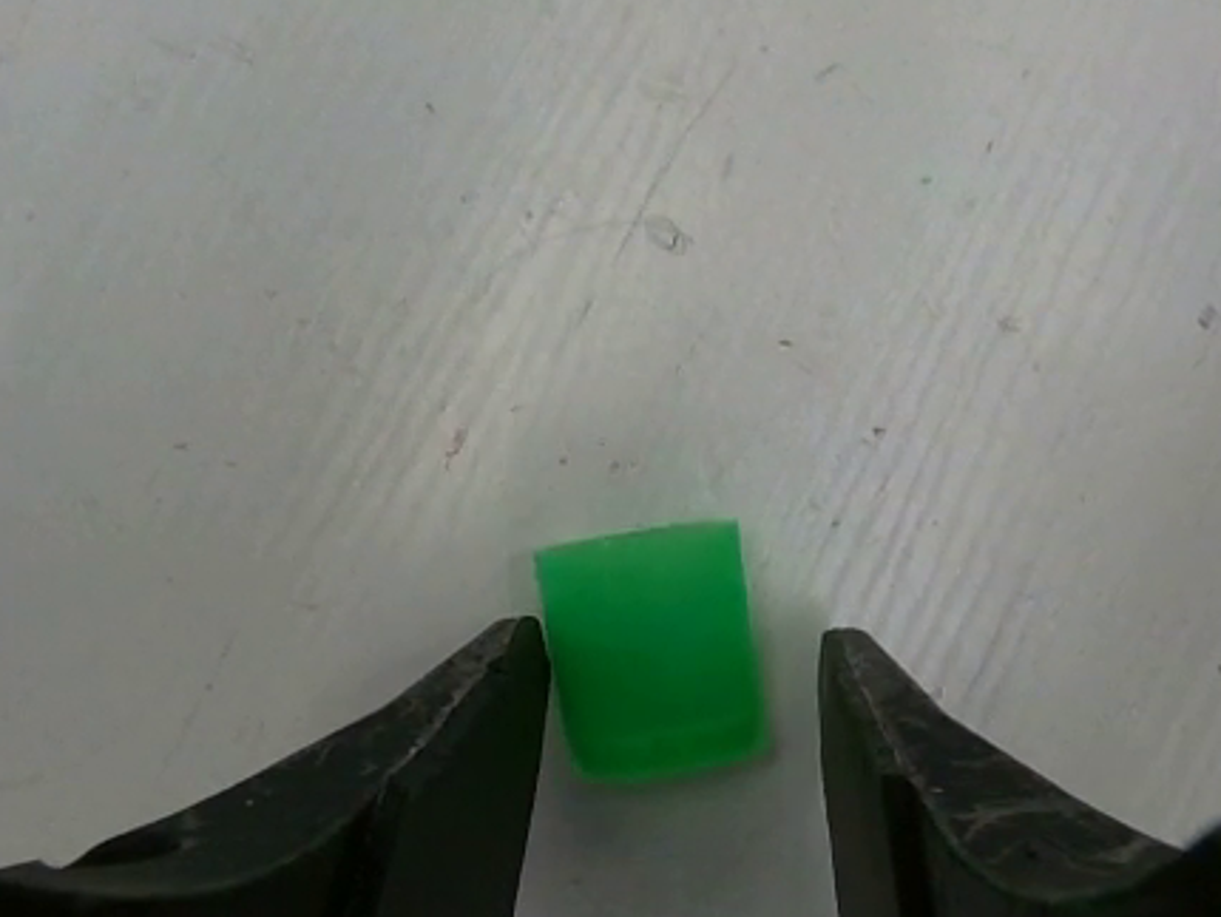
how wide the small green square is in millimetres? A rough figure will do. Best guess: 26 millimetres.
